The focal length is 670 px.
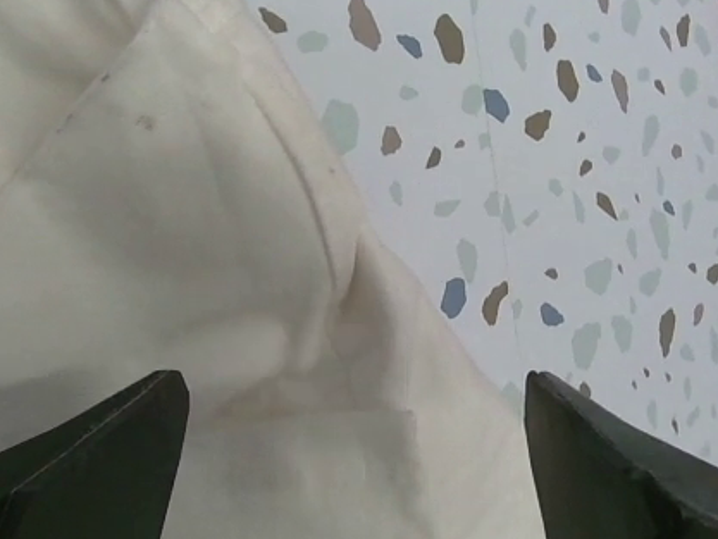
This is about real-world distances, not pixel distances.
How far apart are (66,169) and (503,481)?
180mm

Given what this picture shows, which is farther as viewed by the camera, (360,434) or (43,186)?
(360,434)

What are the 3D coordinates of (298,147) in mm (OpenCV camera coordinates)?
(-17, -34, 188)

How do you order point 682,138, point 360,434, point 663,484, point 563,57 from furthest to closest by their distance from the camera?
point 682,138, point 563,57, point 360,434, point 663,484

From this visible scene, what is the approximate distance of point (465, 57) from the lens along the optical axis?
26.1cm

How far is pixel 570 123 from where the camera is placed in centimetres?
29.6

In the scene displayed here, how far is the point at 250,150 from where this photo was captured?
0.181 m

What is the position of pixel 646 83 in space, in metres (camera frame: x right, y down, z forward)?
(0.146, -0.094, 0.333)

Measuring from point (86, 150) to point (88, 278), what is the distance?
3.3 centimetres

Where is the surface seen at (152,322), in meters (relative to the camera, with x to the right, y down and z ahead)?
(-0.056, 0.014, 0.184)

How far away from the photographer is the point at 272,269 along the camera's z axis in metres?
0.189

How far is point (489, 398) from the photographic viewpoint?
0.244m

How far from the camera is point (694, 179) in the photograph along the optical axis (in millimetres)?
355

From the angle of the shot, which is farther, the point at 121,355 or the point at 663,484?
the point at 121,355

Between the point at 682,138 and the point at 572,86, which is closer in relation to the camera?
the point at 572,86

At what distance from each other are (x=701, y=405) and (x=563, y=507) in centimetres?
28.5

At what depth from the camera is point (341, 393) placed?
196 mm

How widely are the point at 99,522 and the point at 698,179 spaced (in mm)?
351

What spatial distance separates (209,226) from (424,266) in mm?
91

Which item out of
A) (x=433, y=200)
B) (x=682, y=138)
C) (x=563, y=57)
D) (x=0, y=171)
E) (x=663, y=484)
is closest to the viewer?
(x=663, y=484)

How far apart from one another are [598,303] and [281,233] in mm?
177

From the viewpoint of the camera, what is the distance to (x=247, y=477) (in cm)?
18.3

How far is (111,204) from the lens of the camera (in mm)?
174
